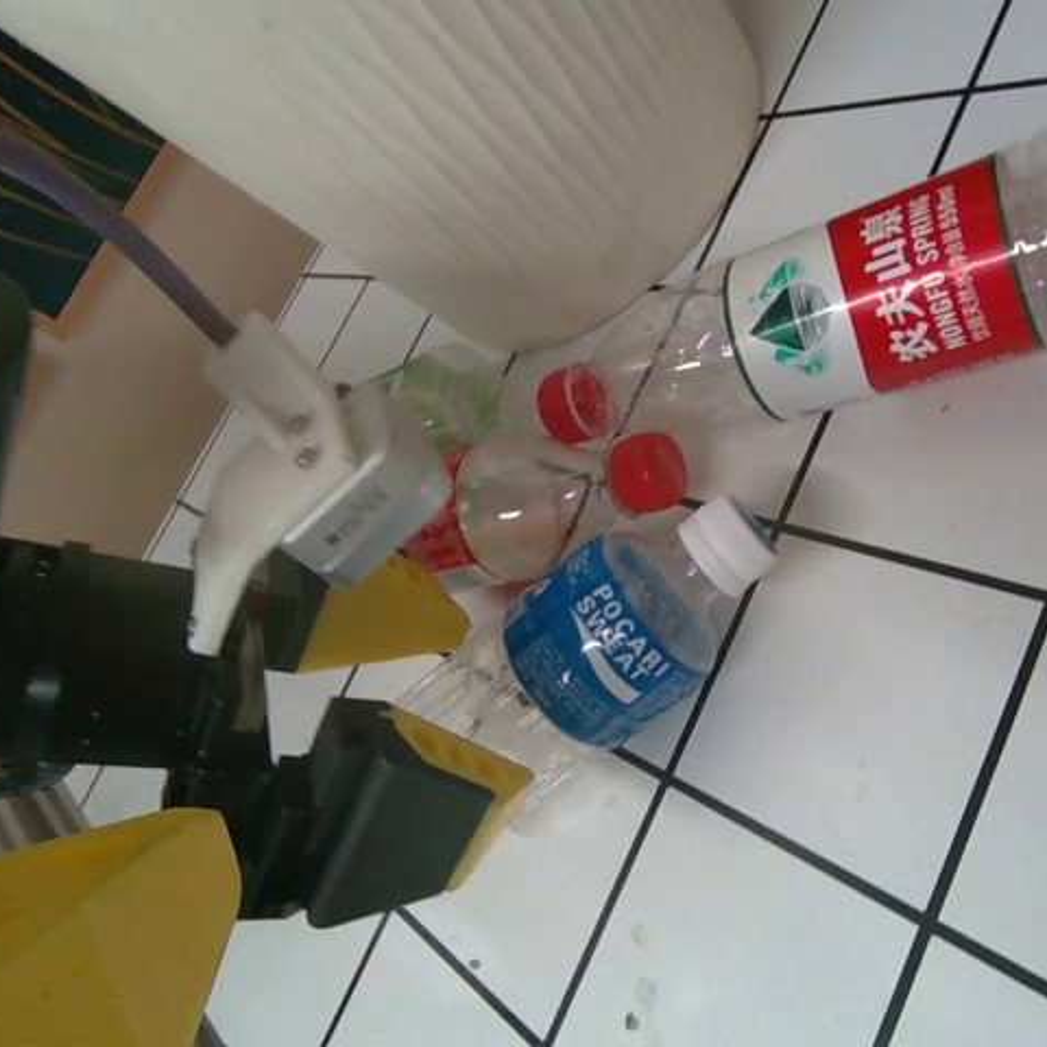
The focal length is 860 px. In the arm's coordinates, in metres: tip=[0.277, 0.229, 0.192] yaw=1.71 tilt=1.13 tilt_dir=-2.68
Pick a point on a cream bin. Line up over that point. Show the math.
Cream bin: pixel (437, 153)
Going straight down, the gripper lands at: (1045, 971)
Gap right in the image: about -0.122 m
Gap up in the image: about 0.282 m
Image right, in the arm's axes = (cos(yaw), sin(yaw)) = (cos(1.71), sin(1.71)) = (-0.139, 0.990)
Image up, in the arm's axes = (-sin(yaw), cos(yaw)) = (-0.990, -0.139)
Move = gap right * image right + gap up * image up = -0.122 * (-0.139, 0.990) + 0.282 * (-0.990, -0.139) = (-0.262, -0.160) m
Target = tip + move = (0.277, 0.229) + (-0.262, -0.160) = (0.015, 0.069) m
Length of the move = sqrt((-0.262)^2 + (-0.160)^2) = 0.307 m
Lined up before moving (within 0.02 m)? 0.307 >= 0.02, so no
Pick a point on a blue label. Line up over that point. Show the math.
Blue label: pixel (611, 633)
Going straight down, the gripper lands at: (1045, 971)
Gap right in the image: about -0.092 m
Gap up in the image: about 0.097 m
Image right, in the arm's axes = (cos(yaw), sin(yaw)) = (cos(1.71), sin(1.71)) = (-0.139, 0.990)
Image up, in the arm's axes = (-sin(yaw), cos(yaw)) = (-0.990, -0.139)
Move = gap right * image right + gap up * image up = -0.092 * (-0.139, 0.990) + 0.097 * (-0.990, -0.139) = (-0.083, -0.105) m
Target = tip + move = (0.277, 0.229) + (-0.083, -0.105) = (0.194, 0.124) m
Length of the move = sqrt((-0.083)^2 + (-0.105)^2) = 0.134 m
Lined up before moving (within 0.02 m)? 0.134 >= 0.02, so no
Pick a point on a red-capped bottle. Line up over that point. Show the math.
Red-capped bottle: pixel (504, 494)
Going straight down, the gripper lands at: (1045, 971)
Gap right in the image: about -0.153 m
Gap up in the image: about 0.181 m
Image right, in the arm's axes = (cos(yaw), sin(yaw)) = (cos(1.71), sin(1.71)) = (-0.139, 0.990)
Image up, in the arm's axes = (-sin(yaw), cos(yaw)) = (-0.990, -0.139)
Move = gap right * image right + gap up * image up = -0.153 * (-0.139, 0.990) + 0.181 * (-0.990, -0.139) = (-0.158, -0.177) m
Target = tip + move = (0.277, 0.229) + (-0.158, -0.177) = (0.119, 0.052) m
Length of the move = sqrt((-0.158)^2 + (-0.177)^2) = 0.237 m
Lined up before moving (within 0.02 m)? 0.237 >= 0.02, so no
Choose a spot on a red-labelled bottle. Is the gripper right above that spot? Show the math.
Red-labelled bottle: pixel (915, 271)
Going straight down, the gripper lands at: (1045, 971)
Gap right in the image: about 0.023 m (as if seen from straight overhead; perspective puts the point's pixel left of the landing spot)
Gap up in the image: about 0.182 m
Image right, in the arm's axes = (cos(yaw), sin(yaw)) = (cos(1.71), sin(1.71)) = (-0.139, 0.990)
Image up, in the arm's axes = (-sin(yaw), cos(yaw)) = (-0.990, -0.139)
Move = gap right * image right + gap up * image up = 0.023 * (-0.139, 0.990) + 0.182 * (-0.990, -0.139) = (-0.183, -0.003) m
Target = tip + move = (0.277, 0.229) + (-0.183, -0.003) = (0.094, 0.226) m
Length of the move = sqrt((-0.183)^2 + (-0.003)^2) = 0.183 m
Lined up (within 0.02 m)? 0.183 >= 0.02, so no
